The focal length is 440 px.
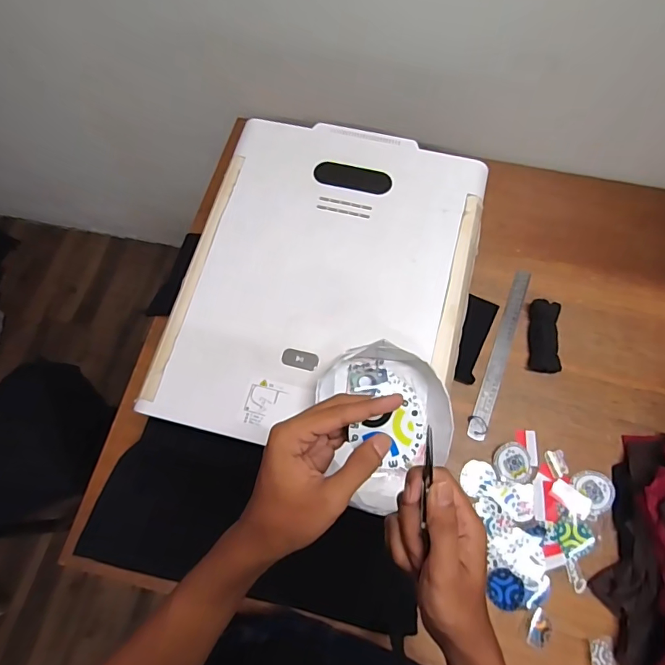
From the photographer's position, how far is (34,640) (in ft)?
4.323

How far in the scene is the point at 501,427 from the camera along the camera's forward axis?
2.404 feet

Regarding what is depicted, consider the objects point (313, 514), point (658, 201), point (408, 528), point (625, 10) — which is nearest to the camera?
point (313, 514)

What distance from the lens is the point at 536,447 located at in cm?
72.2

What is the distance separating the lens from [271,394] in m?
0.588

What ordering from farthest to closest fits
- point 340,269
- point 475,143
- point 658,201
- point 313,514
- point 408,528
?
point 475,143, point 658,201, point 340,269, point 408,528, point 313,514

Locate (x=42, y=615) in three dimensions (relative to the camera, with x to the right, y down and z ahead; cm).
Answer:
(-89.0, 86.9, 136.2)

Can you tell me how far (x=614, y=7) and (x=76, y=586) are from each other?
1918 millimetres

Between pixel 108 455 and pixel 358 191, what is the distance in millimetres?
581

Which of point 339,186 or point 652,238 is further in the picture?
point 652,238

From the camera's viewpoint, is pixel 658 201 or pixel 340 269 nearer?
pixel 340 269

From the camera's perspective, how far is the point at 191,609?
1.030ft

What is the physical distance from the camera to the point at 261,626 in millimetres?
534

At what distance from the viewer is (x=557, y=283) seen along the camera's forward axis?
32.18 inches

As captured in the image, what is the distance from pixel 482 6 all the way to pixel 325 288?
752 mm

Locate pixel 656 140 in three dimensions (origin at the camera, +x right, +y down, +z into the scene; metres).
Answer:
(0.622, -0.368, 0.852)

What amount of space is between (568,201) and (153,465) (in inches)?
36.39

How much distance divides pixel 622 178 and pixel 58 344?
183.1 centimetres

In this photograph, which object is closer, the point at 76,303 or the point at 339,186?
the point at 339,186

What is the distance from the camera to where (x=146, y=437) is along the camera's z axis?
25.66 inches

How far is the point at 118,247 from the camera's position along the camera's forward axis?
1811 mm

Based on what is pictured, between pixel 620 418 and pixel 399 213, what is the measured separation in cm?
49.3

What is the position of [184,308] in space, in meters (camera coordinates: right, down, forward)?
(-0.213, -0.035, 0.639)
